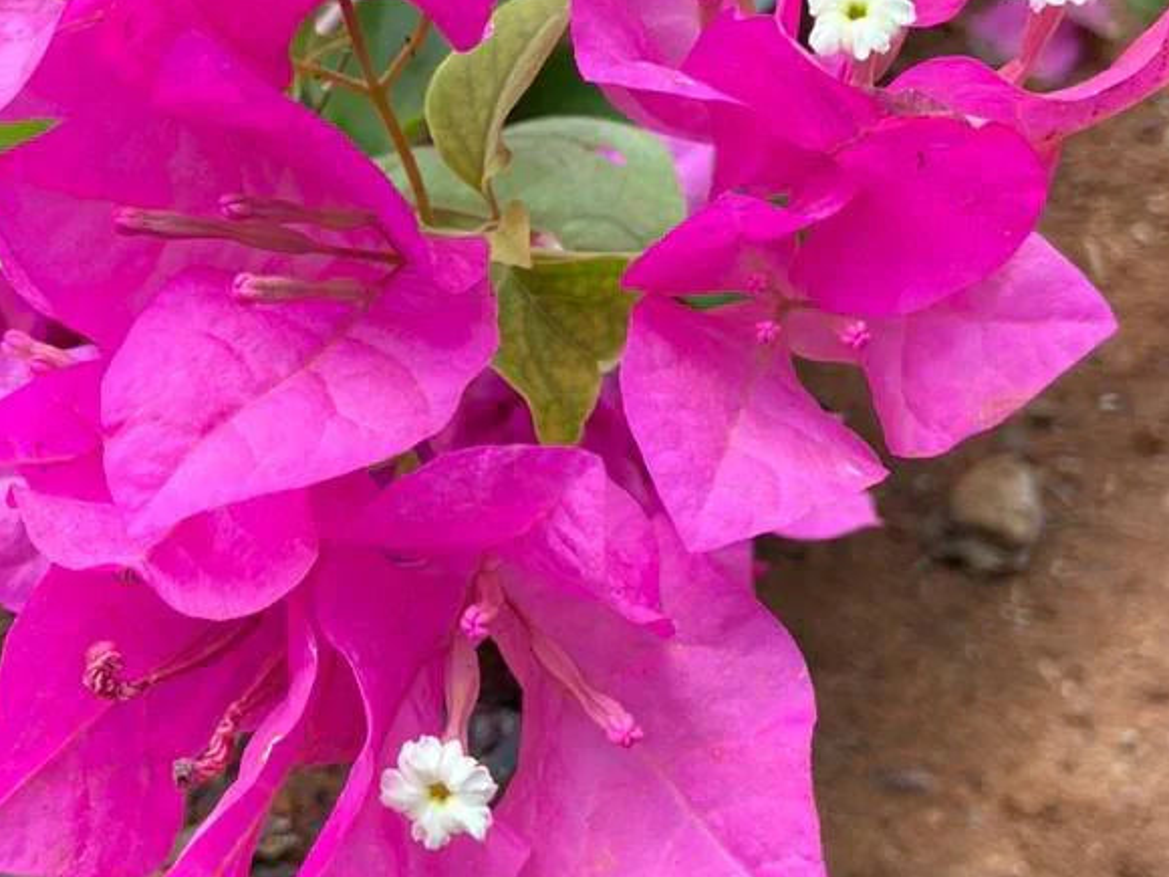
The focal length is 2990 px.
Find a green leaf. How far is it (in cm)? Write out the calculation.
Pixel: (575, 182)
Opposite edges: (381, 166), (684, 194)
Apparent size = √((684 - 381)² + (194 - 166)²) = 304 px
Actual size ≈ 4.9 cm
Distance = focal length × actual size / apparent size = 2990 × 4.9 / 304 = 48.2 cm
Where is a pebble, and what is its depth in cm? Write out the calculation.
Pixel: (994, 517)
Opposite edges: (972, 571), (1016, 458)
Apparent size = √((1016 - 972)² + (571 - 458)²) = 121 px
Actual size ≈ 2.6 cm
Distance = focal length × actual size / apparent size = 2990 × 2.6 / 121 = 64.2 cm
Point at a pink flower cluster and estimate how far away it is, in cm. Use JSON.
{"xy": [349, 317], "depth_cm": 42.0}
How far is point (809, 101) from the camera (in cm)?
41.5
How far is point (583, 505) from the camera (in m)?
0.42
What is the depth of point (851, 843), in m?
0.61
